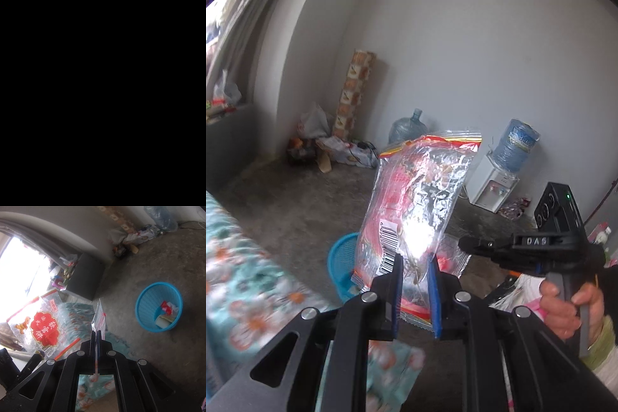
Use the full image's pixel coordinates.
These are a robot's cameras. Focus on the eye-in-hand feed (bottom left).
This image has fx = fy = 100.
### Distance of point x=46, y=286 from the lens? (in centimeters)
218.3

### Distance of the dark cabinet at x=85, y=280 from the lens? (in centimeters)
125.8

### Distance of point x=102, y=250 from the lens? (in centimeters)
119.0

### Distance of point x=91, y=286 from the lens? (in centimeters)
133.3

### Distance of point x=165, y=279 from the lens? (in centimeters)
64.3

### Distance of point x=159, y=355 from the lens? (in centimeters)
51.4

